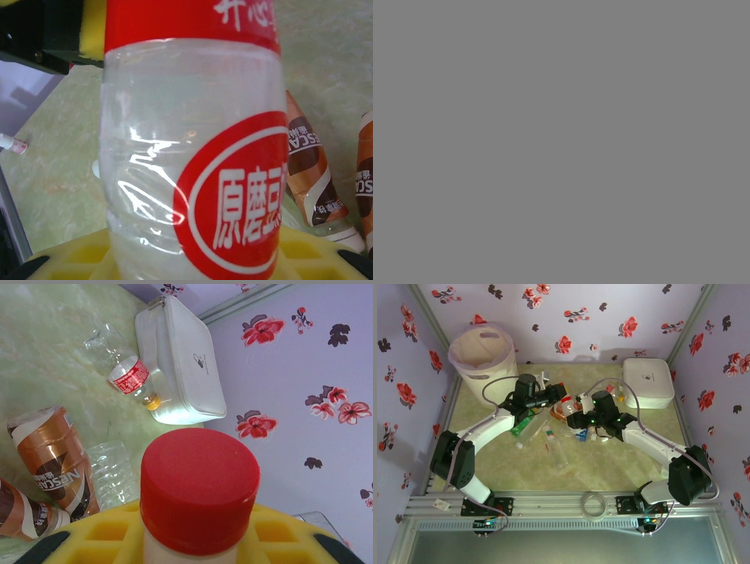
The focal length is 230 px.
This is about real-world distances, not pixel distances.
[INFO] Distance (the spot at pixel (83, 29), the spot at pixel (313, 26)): 33 cm.
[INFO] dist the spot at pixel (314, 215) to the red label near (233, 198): 18 cm.
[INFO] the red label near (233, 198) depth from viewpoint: 5 cm.
